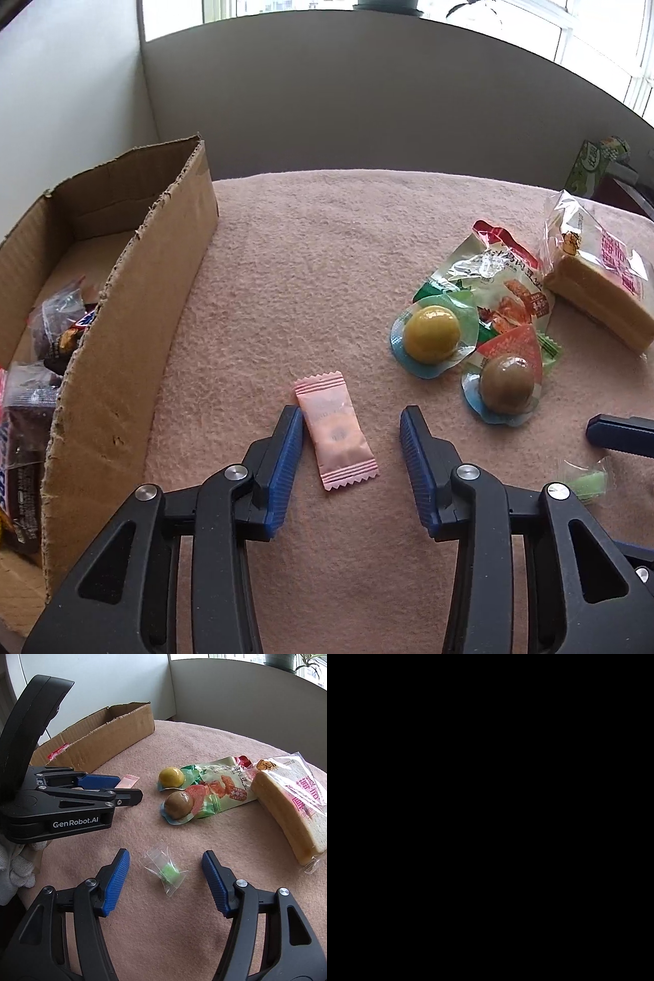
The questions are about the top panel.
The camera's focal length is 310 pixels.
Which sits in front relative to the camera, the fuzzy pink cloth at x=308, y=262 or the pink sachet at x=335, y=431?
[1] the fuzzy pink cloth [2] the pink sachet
2
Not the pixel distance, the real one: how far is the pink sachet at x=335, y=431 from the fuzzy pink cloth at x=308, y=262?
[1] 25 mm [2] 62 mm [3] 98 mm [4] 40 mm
3
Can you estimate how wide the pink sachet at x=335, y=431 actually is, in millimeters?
20 mm
